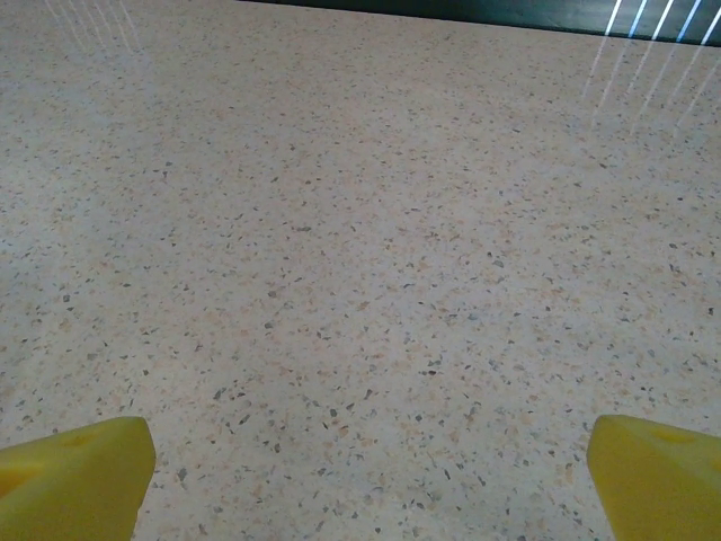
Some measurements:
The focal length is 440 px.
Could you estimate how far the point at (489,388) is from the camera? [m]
0.177
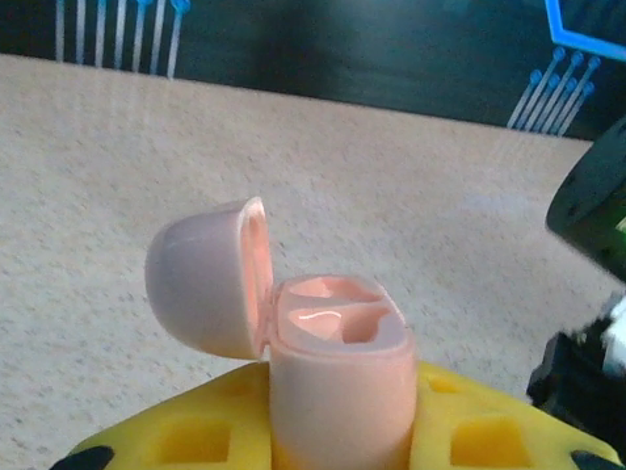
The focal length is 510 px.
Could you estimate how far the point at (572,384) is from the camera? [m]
0.223
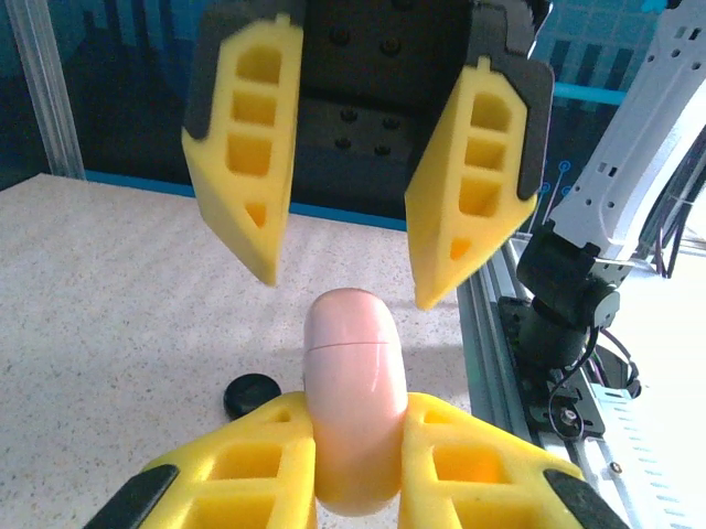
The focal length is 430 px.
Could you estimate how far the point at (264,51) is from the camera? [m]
0.107
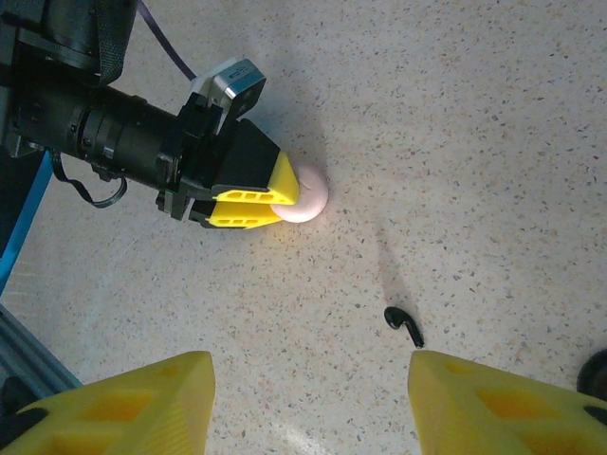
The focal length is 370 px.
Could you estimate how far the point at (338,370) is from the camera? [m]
0.264
